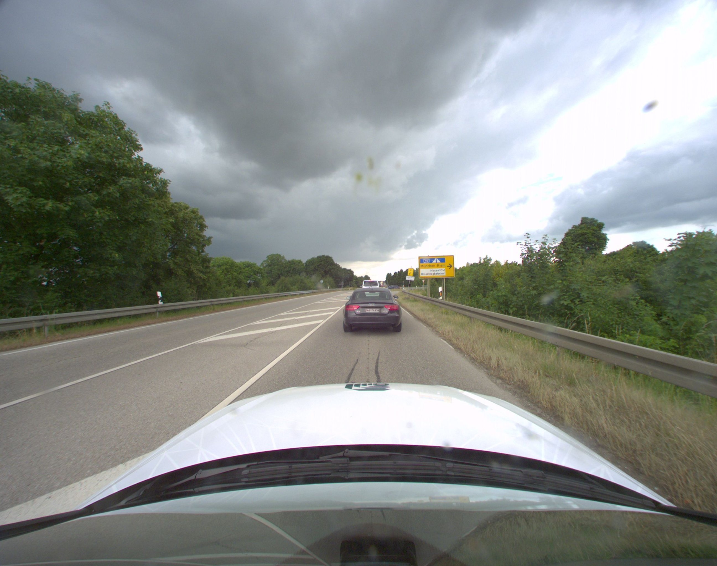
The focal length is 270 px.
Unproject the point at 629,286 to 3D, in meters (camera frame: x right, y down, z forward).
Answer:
(6.11, 0.11, 6.16)

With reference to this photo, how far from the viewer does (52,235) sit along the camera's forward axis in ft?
32.1

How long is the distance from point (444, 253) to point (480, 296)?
6966 millimetres

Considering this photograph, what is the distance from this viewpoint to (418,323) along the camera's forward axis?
9.90 metres

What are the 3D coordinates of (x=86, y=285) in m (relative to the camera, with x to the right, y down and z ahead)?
(-13.33, 0.17, 12.92)

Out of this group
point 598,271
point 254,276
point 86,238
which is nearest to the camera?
point 86,238

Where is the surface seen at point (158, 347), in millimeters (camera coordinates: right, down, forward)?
(-5099, 1617, 6667)

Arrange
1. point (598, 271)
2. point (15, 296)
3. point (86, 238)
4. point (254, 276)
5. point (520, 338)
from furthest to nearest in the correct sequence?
point (254, 276)
point (598, 271)
point (86, 238)
point (15, 296)
point (520, 338)

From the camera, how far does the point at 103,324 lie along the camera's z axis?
9910mm

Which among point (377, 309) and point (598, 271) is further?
point (598, 271)

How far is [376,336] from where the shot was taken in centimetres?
774

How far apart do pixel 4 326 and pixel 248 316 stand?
7133 mm

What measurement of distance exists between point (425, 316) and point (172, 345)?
27.6 feet

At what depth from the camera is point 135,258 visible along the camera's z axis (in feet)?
41.7

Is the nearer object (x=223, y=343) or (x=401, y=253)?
(x=223, y=343)

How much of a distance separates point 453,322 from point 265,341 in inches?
224

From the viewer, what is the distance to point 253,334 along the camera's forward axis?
8.18m

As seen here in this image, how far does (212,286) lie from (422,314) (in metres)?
19.5

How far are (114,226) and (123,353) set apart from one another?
947 centimetres

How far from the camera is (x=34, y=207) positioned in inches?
332

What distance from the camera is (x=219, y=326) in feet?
32.3

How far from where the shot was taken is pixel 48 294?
389 inches

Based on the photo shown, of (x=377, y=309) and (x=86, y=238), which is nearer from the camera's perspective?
(x=377, y=309)
